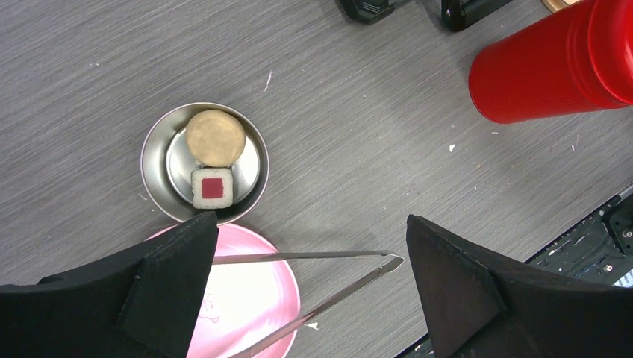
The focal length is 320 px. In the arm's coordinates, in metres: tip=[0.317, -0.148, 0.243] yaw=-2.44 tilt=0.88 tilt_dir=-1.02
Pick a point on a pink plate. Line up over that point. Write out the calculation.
Pink plate: pixel (251, 305)
Spot straight below the gripper: (280, 195)
Offset right in the picture ~ -0.033 m
Offset up in the picture ~ -0.126 m
Picture right, in the arm's axes = (cos(yaw), sin(yaw)) = (cos(-2.44), sin(-2.44)) = (-0.764, -0.645)
Picture up, in the arm's axes = (-sin(yaw), cos(yaw)) = (0.645, -0.764)
Move = offset right * picture right + offset up * picture up = -0.033 * (-0.764, -0.645) + (-0.126) * (0.645, -0.764) = (-0.056, 0.118) m
New position = tip + move = (0.317, -0.148) + (-0.056, 0.118) = (0.261, -0.030) m
Length of the move = sqrt((-0.056)**2 + 0.118**2) = 0.131 m
Lined up already (within 0.02 m)? 0.131 >= 0.02, so no
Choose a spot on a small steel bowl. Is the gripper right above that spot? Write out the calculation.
Small steel bowl: pixel (168, 162)
Spot straight below the gripper: (280, 195)
Offset right in the picture ~ -0.119 m
Offset up in the picture ~ 0.036 m
Picture right, in the arm's axes = (cos(yaw), sin(yaw)) = (cos(-2.44), sin(-2.44)) = (-0.764, -0.645)
Picture up, in the arm's axes = (-sin(yaw), cos(yaw)) = (0.645, -0.764)
Move = offset right * picture right + offset up * picture up = -0.119 * (-0.764, -0.645) + 0.036 * (0.645, -0.764) = (0.114, 0.049) m
New position = tip + move = (0.317, -0.148) + (0.114, 0.049) = (0.431, -0.099) m
Length of the move = sqrt(0.114**2 + 0.049**2) = 0.124 m
Lined up (within 0.02 m)? 0.124 >= 0.02, so no
